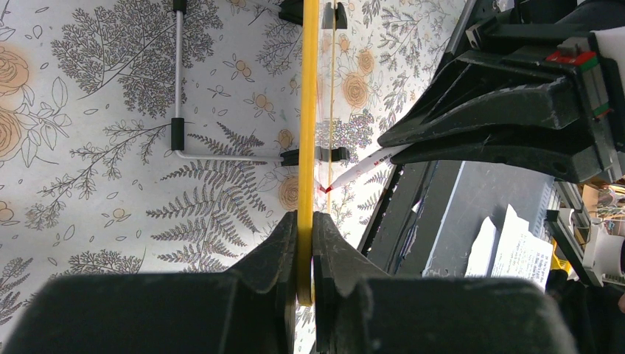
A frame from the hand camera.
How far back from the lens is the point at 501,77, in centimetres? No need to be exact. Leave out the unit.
17

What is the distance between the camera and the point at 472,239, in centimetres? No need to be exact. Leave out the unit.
55

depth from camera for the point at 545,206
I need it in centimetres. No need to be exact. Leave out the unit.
75

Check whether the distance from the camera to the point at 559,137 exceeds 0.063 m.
Yes.

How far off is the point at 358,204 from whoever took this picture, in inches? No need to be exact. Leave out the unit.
15

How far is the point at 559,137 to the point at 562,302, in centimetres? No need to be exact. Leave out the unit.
103

